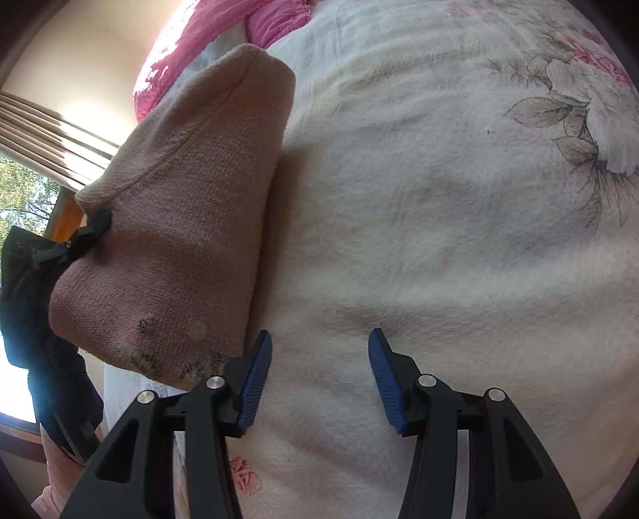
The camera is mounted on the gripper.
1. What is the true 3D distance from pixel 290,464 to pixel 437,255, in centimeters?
About 15.2 centimeters.
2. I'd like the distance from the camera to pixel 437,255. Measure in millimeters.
About 109 millimeters.
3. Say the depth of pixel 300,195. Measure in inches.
About 6.8 inches.
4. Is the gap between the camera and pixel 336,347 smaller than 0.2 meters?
Yes.
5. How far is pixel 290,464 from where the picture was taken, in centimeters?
About 12.0 centimeters.
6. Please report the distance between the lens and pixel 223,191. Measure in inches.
About 5.5 inches.
